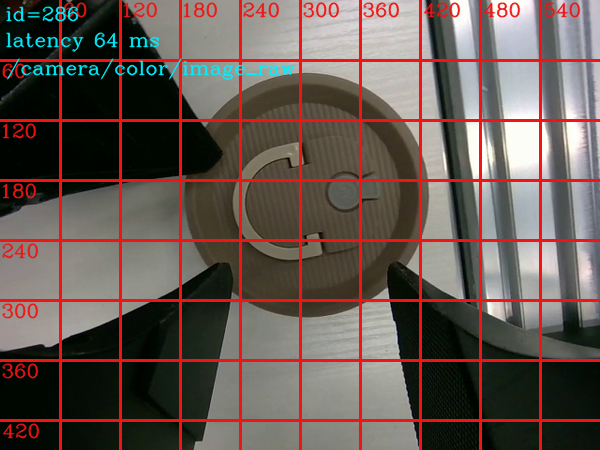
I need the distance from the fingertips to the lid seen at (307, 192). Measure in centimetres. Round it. 4 centimeters
